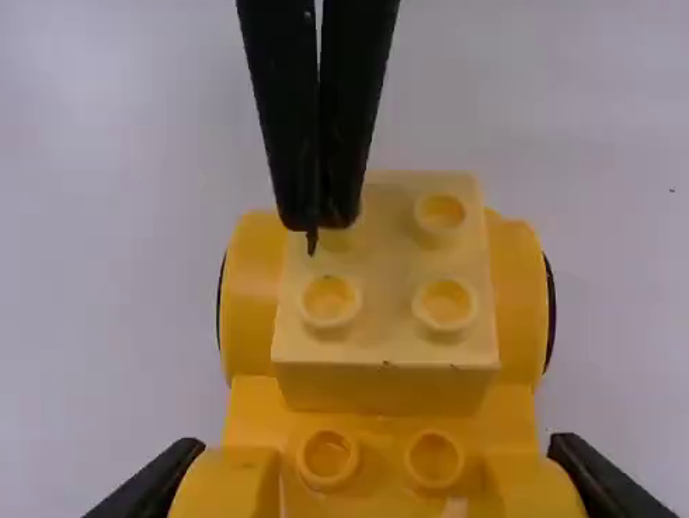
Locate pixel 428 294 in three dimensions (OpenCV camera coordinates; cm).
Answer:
(1.2, 0.5, 7.6)

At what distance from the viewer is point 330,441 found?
81 mm

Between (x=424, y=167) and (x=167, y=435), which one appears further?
(x=424, y=167)

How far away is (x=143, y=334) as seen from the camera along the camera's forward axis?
4.97 inches

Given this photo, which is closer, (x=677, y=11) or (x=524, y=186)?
(x=524, y=186)

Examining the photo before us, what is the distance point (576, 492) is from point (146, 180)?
0.131 m

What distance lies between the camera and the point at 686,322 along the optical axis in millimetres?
122

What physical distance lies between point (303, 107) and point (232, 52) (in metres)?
0.142

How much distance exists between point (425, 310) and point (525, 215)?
0.262 feet

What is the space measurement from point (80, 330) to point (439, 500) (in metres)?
0.091

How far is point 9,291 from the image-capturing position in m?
0.135

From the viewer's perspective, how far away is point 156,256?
140 mm

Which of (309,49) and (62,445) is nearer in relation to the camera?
(309,49)

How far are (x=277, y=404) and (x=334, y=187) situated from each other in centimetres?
3.8

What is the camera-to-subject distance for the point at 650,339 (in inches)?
4.73

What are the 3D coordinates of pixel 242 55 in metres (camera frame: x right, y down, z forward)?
(-0.035, -0.069, 0.190)

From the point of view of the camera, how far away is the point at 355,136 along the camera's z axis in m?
0.068

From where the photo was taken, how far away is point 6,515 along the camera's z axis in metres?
0.105

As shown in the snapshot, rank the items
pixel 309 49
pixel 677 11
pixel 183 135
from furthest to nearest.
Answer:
pixel 677 11 > pixel 183 135 > pixel 309 49

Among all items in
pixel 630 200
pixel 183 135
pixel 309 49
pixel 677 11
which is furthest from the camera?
pixel 677 11

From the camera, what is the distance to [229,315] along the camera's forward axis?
92mm

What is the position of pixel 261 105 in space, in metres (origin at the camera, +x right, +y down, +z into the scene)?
(-0.010, -0.018, 0.065)

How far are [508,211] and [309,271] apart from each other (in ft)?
0.269
